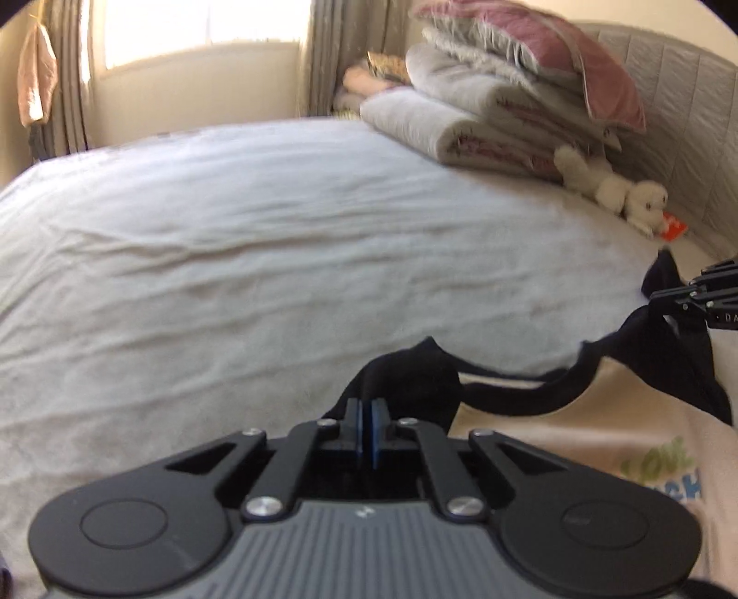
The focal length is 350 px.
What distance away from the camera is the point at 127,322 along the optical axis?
0.241m

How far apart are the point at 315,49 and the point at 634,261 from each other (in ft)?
7.026

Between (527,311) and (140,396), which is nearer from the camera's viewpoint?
(140,396)

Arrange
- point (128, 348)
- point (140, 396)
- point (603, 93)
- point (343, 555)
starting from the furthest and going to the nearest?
1. point (603, 93)
2. point (128, 348)
3. point (140, 396)
4. point (343, 555)

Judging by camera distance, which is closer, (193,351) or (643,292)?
(193,351)

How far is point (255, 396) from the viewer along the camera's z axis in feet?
0.666

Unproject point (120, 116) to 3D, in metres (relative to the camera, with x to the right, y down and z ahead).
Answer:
(-1.581, -1.345, 1.500)

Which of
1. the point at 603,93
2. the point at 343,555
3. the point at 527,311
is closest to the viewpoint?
the point at 343,555

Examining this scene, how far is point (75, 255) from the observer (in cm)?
31.9

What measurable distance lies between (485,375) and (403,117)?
32.47 inches

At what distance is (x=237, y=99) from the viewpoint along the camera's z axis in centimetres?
178.6

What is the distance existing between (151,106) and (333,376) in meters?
2.391

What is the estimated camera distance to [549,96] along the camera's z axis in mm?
545

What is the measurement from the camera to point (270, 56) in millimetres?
1678

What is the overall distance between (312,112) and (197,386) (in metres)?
2.225

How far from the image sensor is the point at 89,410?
0.560ft

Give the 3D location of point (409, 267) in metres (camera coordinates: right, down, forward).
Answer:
(0.045, -0.057, 0.338)

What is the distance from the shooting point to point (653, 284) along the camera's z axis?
34.1 centimetres

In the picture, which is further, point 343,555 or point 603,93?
point 603,93

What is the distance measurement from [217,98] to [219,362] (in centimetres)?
228.3

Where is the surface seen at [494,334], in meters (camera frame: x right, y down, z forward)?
(0.104, 0.008, 0.263)

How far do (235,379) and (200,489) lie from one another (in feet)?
0.515

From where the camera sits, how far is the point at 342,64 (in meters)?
1.789
